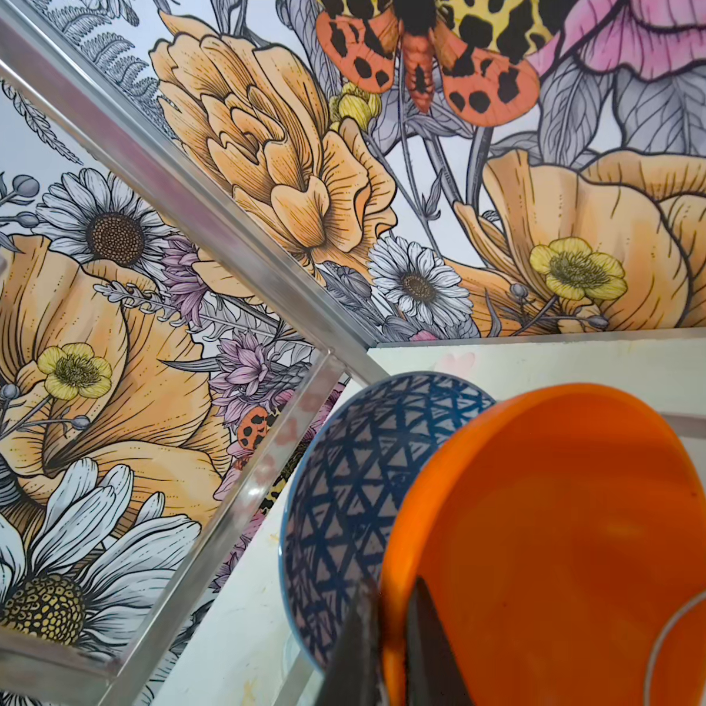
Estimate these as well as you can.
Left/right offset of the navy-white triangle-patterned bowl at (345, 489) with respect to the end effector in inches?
left 0.6 inches
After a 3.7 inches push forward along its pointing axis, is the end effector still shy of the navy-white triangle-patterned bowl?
no
